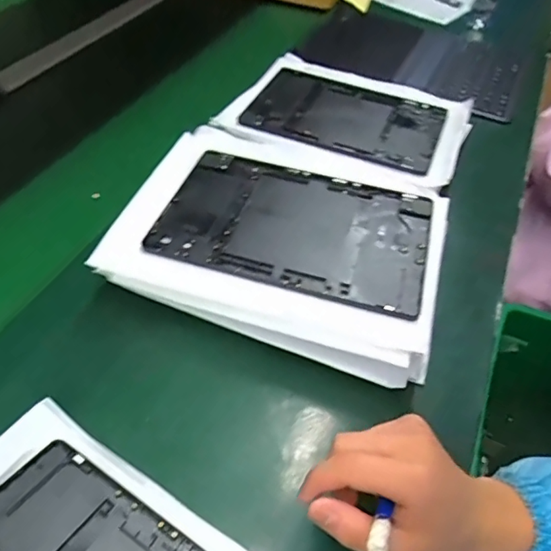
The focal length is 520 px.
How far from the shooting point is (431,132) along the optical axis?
0.64 meters

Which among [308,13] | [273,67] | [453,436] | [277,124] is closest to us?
[453,436]

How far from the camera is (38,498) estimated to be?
337 millimetres

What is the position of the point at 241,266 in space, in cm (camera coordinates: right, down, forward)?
(-2.8, -0.8, 43.0)

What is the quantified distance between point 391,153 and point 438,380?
0.28 metres

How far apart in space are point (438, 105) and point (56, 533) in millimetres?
623

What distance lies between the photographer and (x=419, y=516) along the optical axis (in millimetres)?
293

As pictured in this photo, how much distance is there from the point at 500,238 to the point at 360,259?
0.704ft

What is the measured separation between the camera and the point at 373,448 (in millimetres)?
308

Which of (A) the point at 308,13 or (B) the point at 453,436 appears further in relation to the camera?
(A) the point at 308,13

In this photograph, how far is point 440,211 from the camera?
1.622 feet

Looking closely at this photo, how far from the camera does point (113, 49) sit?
1.14m

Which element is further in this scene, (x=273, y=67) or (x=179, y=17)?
(x=179, y=17)

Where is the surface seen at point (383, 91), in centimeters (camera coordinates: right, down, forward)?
(14.3, -24.3, 68.7)

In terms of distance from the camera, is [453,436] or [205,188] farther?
[205,188]

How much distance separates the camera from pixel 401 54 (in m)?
0.97

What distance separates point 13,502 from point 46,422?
0.190 ft

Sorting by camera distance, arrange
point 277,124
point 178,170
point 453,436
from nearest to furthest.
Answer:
point 453,436 < point 178,170 < point 277,124

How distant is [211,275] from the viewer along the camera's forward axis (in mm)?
426

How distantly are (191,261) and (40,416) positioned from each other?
16.2 cm

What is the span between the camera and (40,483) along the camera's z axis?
34.5cm

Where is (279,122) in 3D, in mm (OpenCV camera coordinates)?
(5, -189, 639)

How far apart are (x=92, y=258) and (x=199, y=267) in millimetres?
87
